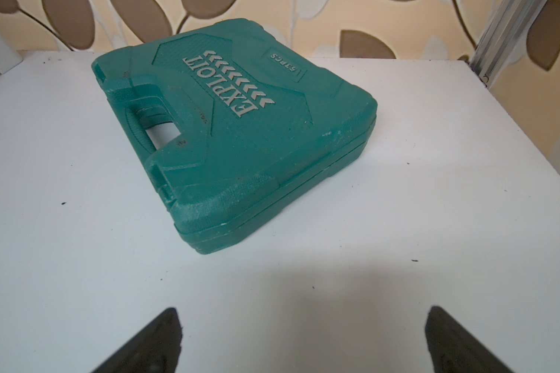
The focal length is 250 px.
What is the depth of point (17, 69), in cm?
36.0
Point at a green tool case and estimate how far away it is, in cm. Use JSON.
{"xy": [239, 133], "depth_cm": 19.4}
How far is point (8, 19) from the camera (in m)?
0.35
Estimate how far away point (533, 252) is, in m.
0.20
